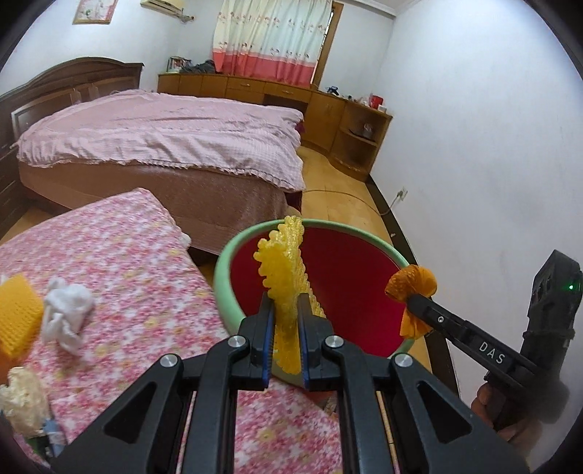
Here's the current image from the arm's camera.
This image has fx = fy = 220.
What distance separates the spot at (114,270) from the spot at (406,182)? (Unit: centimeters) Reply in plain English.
Straight-line distance, the spot at (114,270) to the spot at (406,182): 173 centimetres.
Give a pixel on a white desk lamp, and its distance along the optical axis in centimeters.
No white desk lamp in view, so I can't say.
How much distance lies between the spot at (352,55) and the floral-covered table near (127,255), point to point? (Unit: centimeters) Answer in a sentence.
Between the spot at (352,55) and the floral-covered table near (127,255), the distance is 346 centimetres.
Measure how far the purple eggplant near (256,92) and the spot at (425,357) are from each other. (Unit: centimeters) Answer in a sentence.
No purple eggplant in view, so I can't say.
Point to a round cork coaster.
I don't see the round cork coaster anywhere in the frame.
